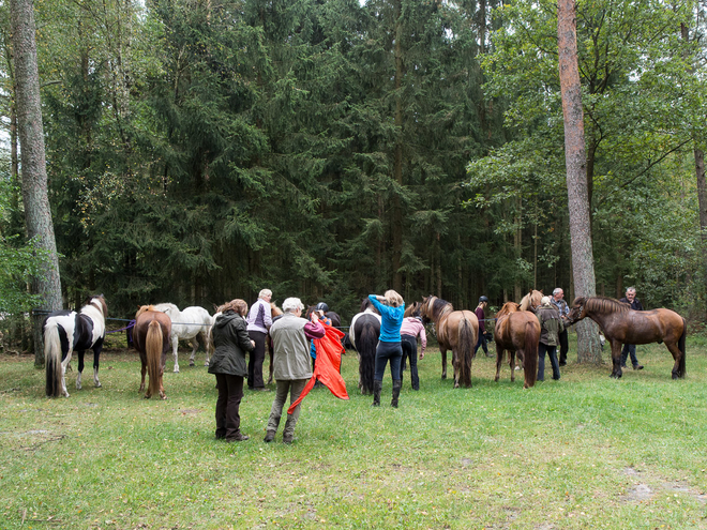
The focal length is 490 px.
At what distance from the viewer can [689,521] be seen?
12.2 ft

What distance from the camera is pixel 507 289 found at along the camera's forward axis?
23.0 metres

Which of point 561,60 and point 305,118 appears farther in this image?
point 305,118

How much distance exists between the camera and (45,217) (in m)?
11.2

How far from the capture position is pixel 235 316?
6.06m

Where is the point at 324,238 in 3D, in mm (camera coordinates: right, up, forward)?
(-1204, 1094, 19844)

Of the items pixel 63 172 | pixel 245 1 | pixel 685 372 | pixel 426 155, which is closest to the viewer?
pixel 685 372

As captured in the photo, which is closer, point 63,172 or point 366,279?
point 63,172

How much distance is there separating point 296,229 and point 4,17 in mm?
12300

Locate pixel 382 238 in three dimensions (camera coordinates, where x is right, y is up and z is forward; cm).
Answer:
(130, 118, 2138)

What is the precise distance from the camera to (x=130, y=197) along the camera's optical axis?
15734 millimetres

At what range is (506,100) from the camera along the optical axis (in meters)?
22.1

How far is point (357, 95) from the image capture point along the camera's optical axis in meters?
21.7

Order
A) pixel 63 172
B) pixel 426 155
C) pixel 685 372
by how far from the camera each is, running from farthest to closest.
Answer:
1. pixel 426 155
2. pixel 63 172
3. pixel 685 372

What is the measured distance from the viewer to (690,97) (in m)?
13.7

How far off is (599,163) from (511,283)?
6.50 metres

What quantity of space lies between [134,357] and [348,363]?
274 inches

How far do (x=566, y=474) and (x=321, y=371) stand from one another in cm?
298

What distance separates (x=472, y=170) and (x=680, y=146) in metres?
6.46

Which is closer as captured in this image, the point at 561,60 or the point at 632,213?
the point at 561,60

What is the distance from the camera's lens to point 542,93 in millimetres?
15656

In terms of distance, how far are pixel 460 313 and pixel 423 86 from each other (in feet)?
45.1

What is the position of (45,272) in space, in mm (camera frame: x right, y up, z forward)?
(-6975, -170, 11000)
